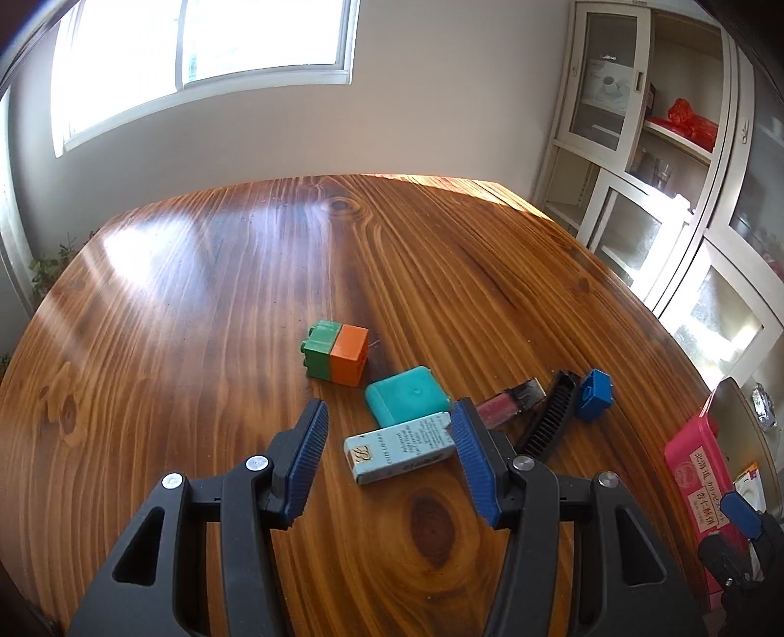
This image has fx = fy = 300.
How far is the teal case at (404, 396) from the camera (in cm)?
20.3
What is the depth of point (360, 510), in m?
0.151
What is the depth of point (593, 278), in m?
0.386
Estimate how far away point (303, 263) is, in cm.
32.4
